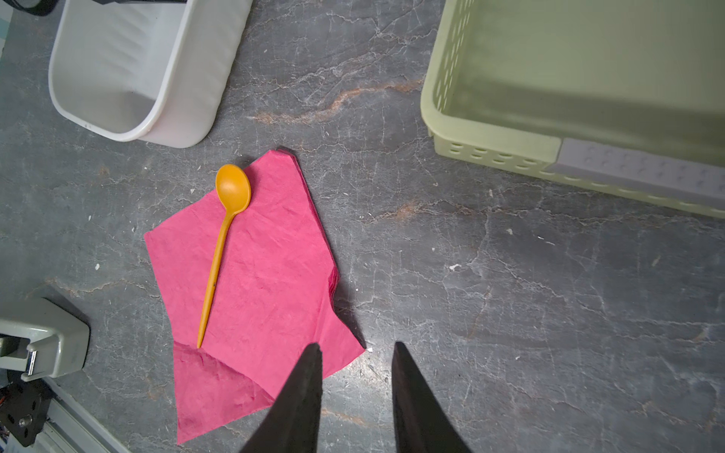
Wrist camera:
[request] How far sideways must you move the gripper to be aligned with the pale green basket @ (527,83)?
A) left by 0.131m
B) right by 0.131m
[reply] B
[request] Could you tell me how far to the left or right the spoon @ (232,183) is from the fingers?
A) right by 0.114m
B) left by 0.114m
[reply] B
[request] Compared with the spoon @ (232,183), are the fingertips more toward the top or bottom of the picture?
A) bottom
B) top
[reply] A
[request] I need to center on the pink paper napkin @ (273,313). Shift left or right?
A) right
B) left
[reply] B
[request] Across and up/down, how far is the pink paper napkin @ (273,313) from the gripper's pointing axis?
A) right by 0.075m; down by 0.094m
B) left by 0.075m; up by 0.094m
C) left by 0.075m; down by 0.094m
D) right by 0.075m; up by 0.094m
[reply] C
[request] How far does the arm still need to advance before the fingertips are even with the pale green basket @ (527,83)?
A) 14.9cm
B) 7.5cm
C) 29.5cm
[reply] A
